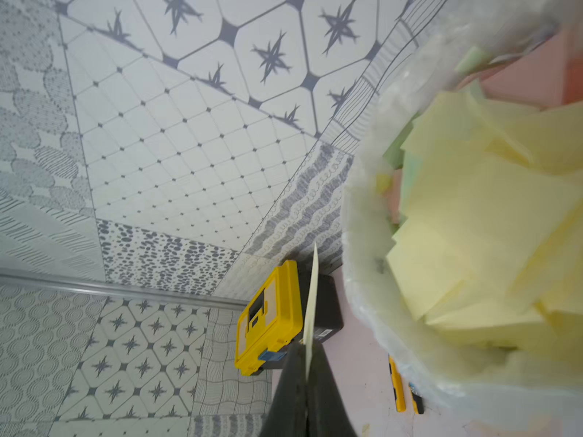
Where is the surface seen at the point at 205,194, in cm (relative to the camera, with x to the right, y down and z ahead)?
(-17.6, -4.7, 51.4)

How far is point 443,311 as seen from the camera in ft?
0.433

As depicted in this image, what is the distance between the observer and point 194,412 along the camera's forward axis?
81.5 centimetres

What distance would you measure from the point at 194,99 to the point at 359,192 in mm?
269

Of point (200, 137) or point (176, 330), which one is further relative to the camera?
point (176, 330)

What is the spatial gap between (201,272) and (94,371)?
0.393 metres

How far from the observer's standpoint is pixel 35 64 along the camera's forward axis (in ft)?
1.050

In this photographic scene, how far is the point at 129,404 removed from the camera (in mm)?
761

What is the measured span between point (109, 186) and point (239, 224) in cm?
26.2

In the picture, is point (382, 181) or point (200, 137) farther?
point (200, 137)

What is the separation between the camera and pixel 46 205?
1.789 ft

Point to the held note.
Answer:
(313,295)

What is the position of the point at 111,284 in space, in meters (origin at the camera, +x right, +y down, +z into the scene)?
(-0.607, 0.206, 0.862)

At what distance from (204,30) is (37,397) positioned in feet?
3.113

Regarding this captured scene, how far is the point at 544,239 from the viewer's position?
0.308 ft

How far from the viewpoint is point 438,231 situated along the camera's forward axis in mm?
141

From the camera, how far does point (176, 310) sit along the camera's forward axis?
0.936m

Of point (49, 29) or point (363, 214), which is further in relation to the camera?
point (49, 29)
